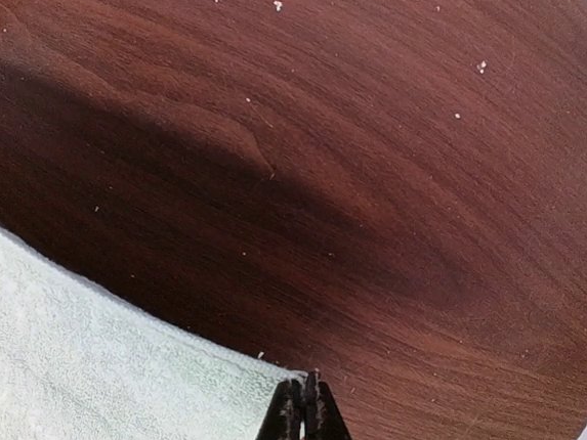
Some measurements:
### Tell me the distance between the surface at [41, 255] and the surface at [325, 262].
14.9 cm.

### How far away does the surface at [182, 184] sit from the point where this was shot?
15.3 cm.

### Tell me the distance from the viewpoint to the surface at [41, 255].
15.1 cm.

### Measure the surface at [298, 348] to the surface at [13, 129], straight line.
19.8 cm.

### I'd like the distance from the camera to the surface at [295, 200].
15.5 cm.

